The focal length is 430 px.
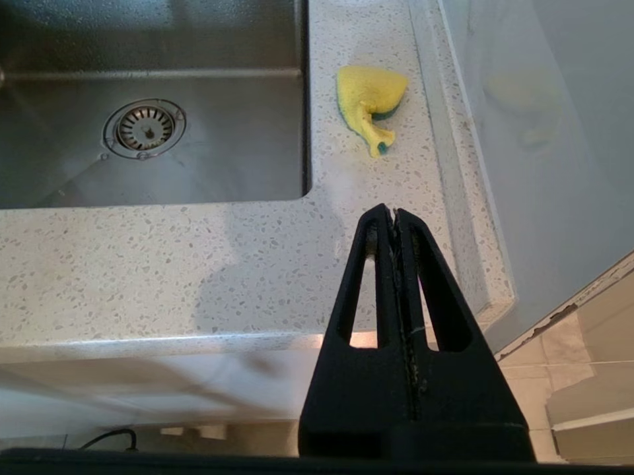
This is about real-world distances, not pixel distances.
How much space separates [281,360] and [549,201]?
0.722 ft

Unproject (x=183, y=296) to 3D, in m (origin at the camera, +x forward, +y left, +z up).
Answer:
(0.296, 0.089, -0.040)

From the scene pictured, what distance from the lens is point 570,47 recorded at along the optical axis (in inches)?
7.13

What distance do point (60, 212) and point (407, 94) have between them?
29.2 cm

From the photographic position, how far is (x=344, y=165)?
0.340 meters

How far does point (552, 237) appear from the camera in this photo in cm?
20.6

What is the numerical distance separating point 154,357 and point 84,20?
1.784 ft

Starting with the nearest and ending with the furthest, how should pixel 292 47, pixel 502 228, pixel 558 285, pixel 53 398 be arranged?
1. pixel 558 285
2. pixel 502 228
3. pixel 53 398
4. pixel 292 47

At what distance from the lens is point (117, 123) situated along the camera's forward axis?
66.7 cm

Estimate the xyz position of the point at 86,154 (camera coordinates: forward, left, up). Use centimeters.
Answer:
(63.9, 32.7, 11.9)

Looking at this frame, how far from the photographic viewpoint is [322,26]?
427 mm

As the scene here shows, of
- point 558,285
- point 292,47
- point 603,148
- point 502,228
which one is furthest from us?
point 292,47

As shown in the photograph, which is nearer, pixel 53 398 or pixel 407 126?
pixel 407 126

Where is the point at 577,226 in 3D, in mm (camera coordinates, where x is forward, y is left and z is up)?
(184, -118, 5)

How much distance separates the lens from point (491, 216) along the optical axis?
0.278 meters

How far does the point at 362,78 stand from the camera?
1.170 ft

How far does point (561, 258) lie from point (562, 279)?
0.010 meters

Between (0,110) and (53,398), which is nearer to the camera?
(53,398)

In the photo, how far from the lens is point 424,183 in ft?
1.094

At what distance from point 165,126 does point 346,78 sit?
15.46 inches

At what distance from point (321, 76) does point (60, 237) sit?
24.7cm

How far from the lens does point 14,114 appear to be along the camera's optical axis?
0.676m

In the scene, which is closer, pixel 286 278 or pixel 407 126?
pixel 286 278
